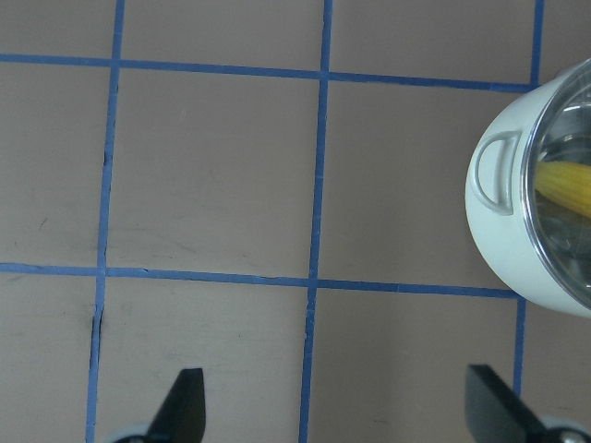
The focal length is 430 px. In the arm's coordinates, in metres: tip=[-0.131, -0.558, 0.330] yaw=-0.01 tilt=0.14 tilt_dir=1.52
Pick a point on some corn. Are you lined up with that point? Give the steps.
Corn: pixel (563, 182)
Spot straight below the gripper: (307, 282)
Gap right in the picture ~ 0.243 m
Gap up in the picture ~ 0.102 m
Picture right, in the arm's axes = (cos(yaw), sin(yaw)) = (cos(-0.01), sin(-0.01)) = (1.000, -0.010)
Picture up, in the arm's axes = (-sin(yaw), cos(yaw)) = (0.010, 1.000)
Move = gap right * picture right + gap up * picture up = 0.243 * (1.000, -0.010) + 0.102 * (0.010, 1.000) = (0.244, 0.100) m
Goal = tip + move = (-0.131, -0.558) + (0.244, 0.100) = (0.113, -0.458) m
Length of the move = sqrt(0.244**2 + 0.100**2) = 0.264 m
Lined up (within 0.02 m)? 0.264 >= 0.02, so no
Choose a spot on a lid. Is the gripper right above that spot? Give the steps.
Lid: pixel (557, 161)
Spot straight below the gripper: (307, 282)
Gap right in the picture ~ 0.256 m
Gap up in the picture ~ 0.129 m
Picture right, in the arm's axes = (cos(yaw), sin(yaw)) = (cos(-0.01), sin(-0.01)) = (1.000, -0.010)
Picture up, in the arm's axes = (-sin(yaw), cos(yaw)) = (0.010, 1.000)
Move = gap right * picture right + gap up * picture up = 0.256 * (1.000, -0.010) + 0.129 * (0.010, 1.000) = (0.257, 0.126) m
Goal = tip + move = (-0.131, -0.558) + (0.257, 0.126) = (0.126, -0.432) m
Length of the move = sqrt(0.257**2 + 0.126**2) = 0.286 m
Lined up (within 0.02 m)? 0.286 >= 0.02, so no
